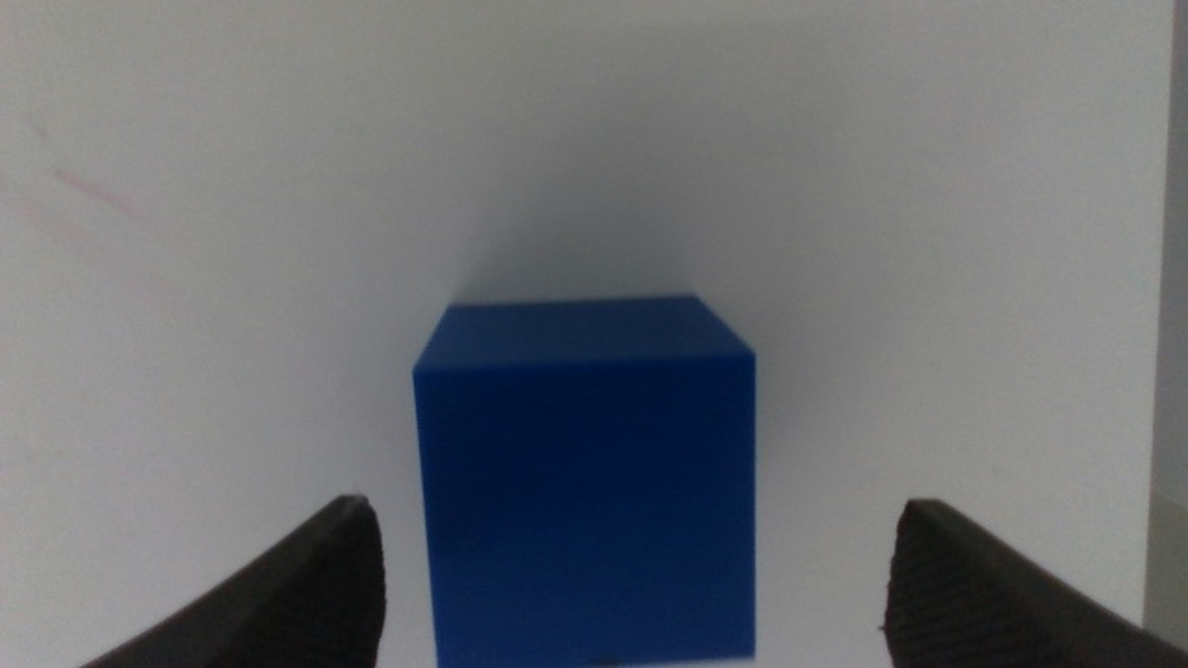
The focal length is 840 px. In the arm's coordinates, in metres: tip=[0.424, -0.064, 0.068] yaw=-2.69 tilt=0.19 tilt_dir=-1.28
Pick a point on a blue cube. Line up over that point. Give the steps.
Blue cube: pixel (587, 396)
Going straight down, the gripper lands at: (633, 514)
Error right in the picture: about -0.007 m
Error up in the picture: about 0.020 m
Picture right, in the arm's axes = (cos(yaw), sin(yaw)) = (cos(-2.69), sin(-2.69)) = (-0.900, -0.436)
Picture up, in the arm's axes = (-sin(yaw), cos(yaw)) = (0.436, -0.900)
Move = error right * picture right + error up * picture up = -0.007 * (-0.900, -0.436) + 0.020 * (0.436, -0.900) = (0.015, -0.015) m
Goal = tip + move = (0.424, -0.064) + (0.015, -0.015) = (0.439, -0.079) m
Distance to move = sqrt(0.015^2 + (-0.015)^2) = 0.021 m
Lined up before moving (within 0.02 m)? 0.021 >= 0.02, so no
